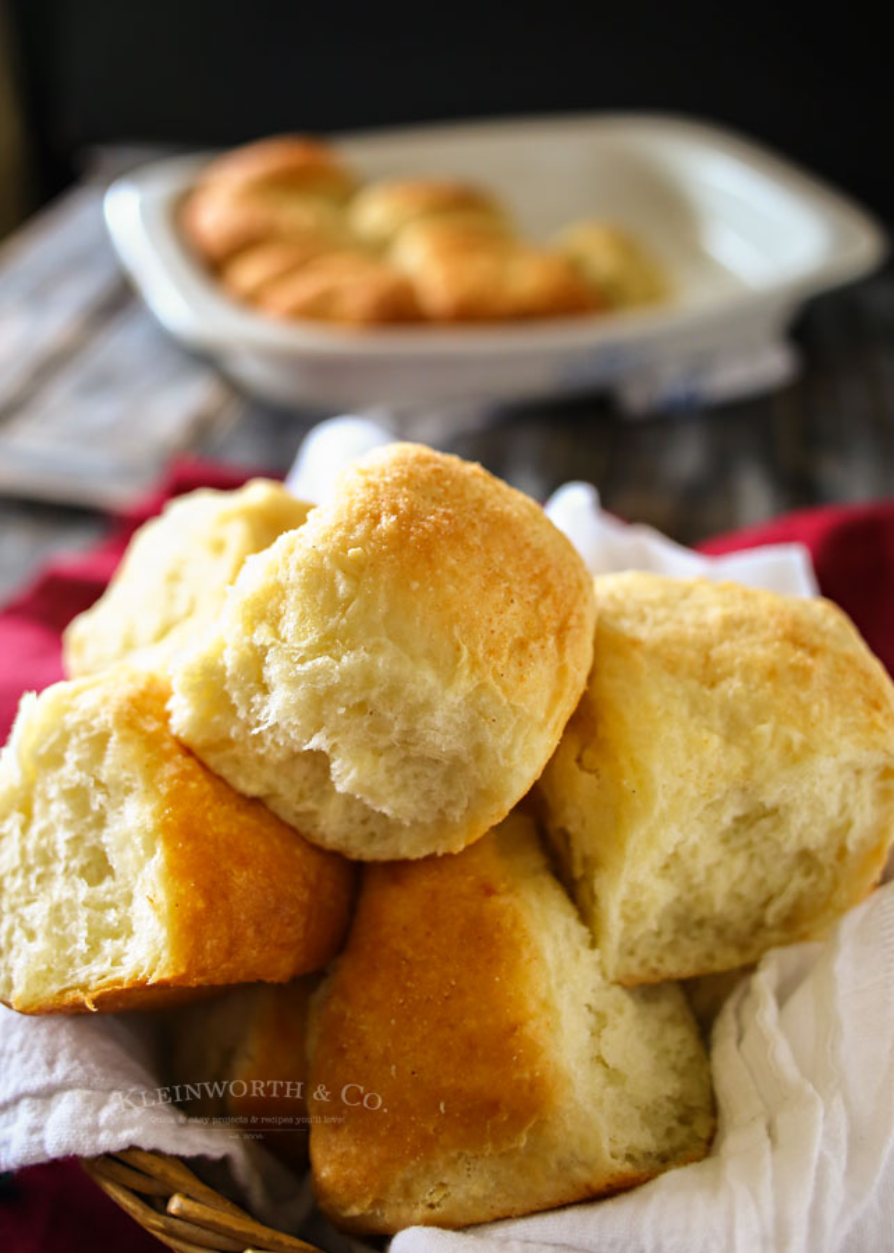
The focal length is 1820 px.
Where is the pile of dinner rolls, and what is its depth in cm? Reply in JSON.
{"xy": [396, 244], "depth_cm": 78.1}
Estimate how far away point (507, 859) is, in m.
0.412
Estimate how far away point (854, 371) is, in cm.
77.2
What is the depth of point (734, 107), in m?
0.984
